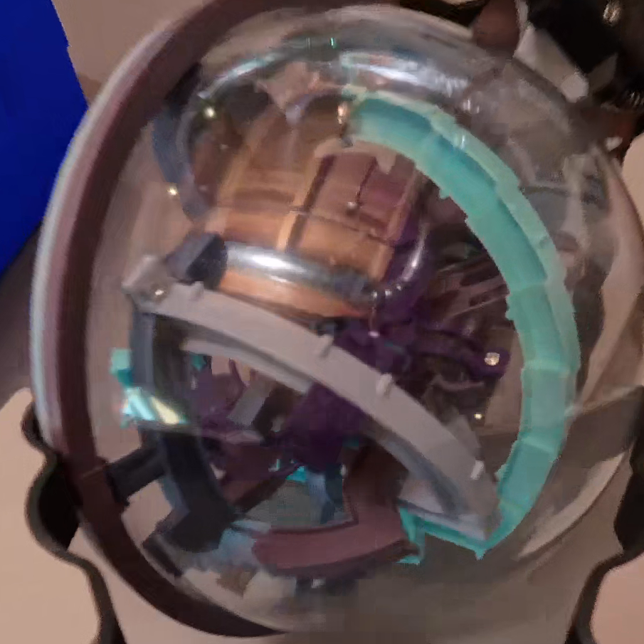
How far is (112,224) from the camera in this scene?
0.109 meters

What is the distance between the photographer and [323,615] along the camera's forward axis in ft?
0.377

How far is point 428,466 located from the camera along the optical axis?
9.7 centimetres

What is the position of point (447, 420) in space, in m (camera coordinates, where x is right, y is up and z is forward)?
(0.024, -0.019, 0.104)

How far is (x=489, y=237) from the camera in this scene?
0.111 m

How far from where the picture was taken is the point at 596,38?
0.189m

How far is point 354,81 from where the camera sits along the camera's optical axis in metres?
0.121

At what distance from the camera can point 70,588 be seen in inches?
2.84

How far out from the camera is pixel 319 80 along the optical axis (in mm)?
119

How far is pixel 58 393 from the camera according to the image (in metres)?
0.103
